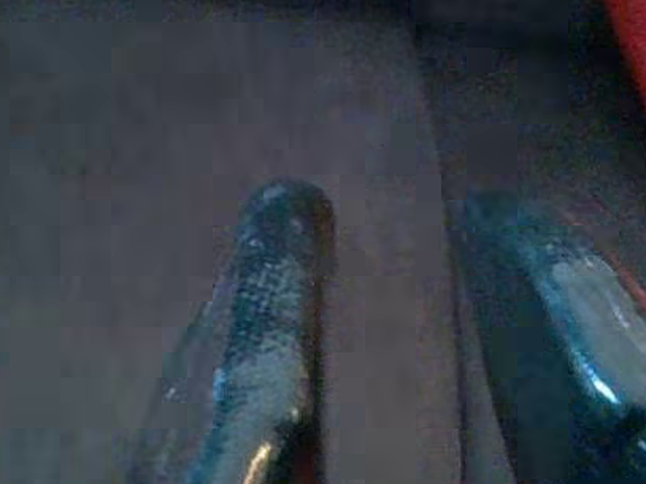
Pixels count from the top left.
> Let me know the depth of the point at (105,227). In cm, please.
32 cm.
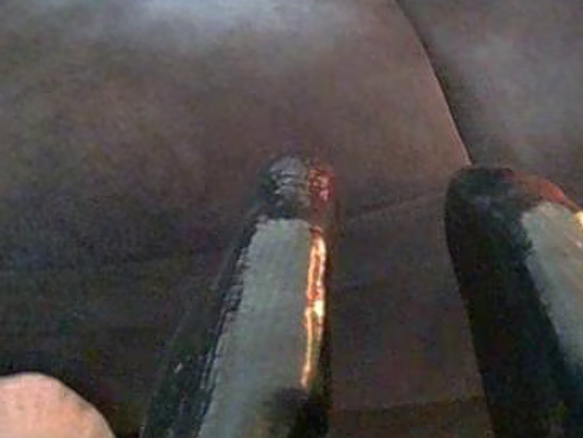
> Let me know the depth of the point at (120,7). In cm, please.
47 cm.
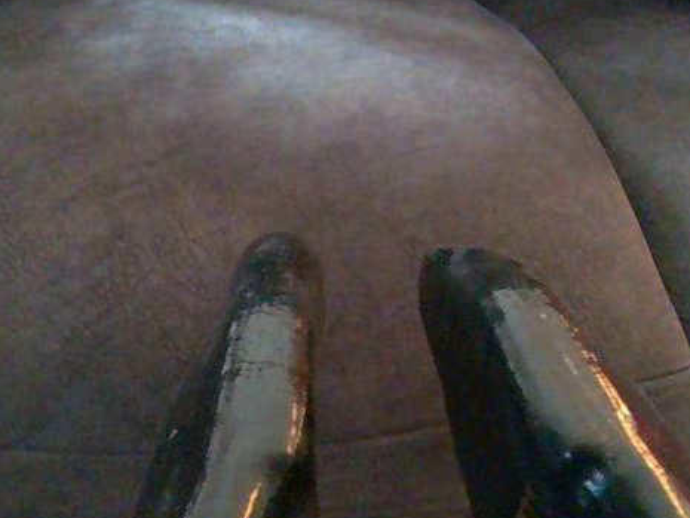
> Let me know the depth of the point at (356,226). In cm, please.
27 cm.
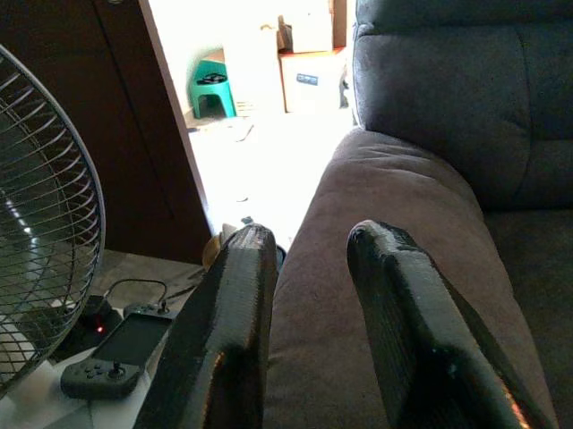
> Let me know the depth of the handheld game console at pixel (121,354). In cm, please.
53 cm.
